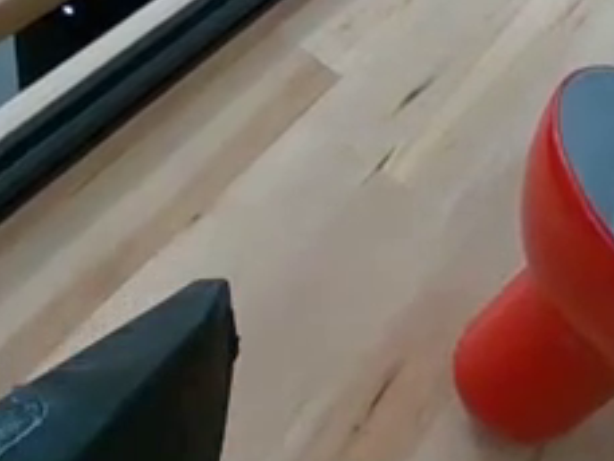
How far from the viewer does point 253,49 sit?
1.431 feet

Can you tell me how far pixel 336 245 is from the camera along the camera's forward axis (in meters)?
0.387

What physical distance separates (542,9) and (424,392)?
0.840 ft

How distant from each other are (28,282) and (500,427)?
195mm

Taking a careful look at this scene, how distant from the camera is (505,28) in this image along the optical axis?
18.95 inches

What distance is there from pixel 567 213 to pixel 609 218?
0.044 feet

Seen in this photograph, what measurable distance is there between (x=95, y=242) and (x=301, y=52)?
148 mm

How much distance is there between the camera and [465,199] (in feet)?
1.356

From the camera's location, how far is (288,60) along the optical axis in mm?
436

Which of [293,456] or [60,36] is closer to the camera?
[293,456]

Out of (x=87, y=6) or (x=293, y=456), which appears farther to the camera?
(x=87, y=6)

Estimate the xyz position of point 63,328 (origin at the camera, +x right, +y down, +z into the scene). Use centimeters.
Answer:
(-9.3, 3.7, 34.6)

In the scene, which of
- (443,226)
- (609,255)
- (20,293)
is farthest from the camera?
(443,226)

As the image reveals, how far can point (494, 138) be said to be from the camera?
1.434ft

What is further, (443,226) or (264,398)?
(443,226)

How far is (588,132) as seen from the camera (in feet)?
0.875

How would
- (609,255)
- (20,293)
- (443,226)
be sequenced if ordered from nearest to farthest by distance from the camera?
(609,255) → (20,293) → (443,226)

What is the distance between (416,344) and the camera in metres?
0.369

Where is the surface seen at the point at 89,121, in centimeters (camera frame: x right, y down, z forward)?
(-9.3, -4.8, 38.4)

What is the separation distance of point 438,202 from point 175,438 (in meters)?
0.333

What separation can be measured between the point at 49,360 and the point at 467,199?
199mm

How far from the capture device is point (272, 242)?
1.252ft

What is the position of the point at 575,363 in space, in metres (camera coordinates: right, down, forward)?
(0.094, 0.046, 0.300)
